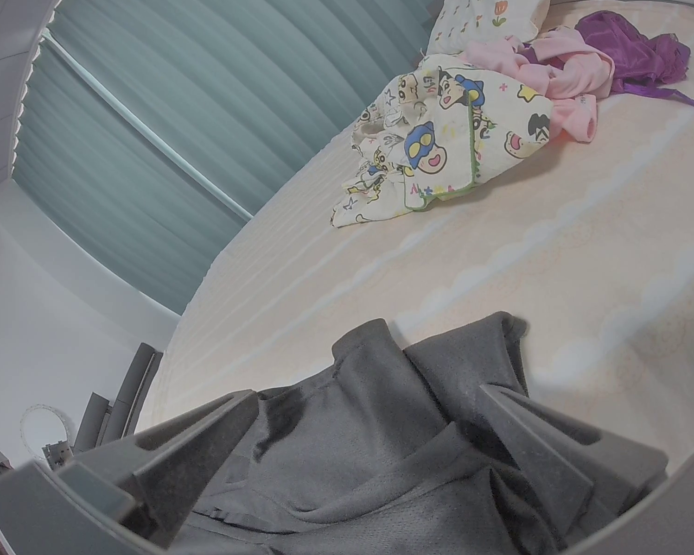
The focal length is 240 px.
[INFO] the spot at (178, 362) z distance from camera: 65.0 cm.
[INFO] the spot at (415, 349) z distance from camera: 13.8 cm.
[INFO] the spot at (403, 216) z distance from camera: 25.3 cm.
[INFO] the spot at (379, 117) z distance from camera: 31.3 cm.
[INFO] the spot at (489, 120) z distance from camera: 14.6 cm.
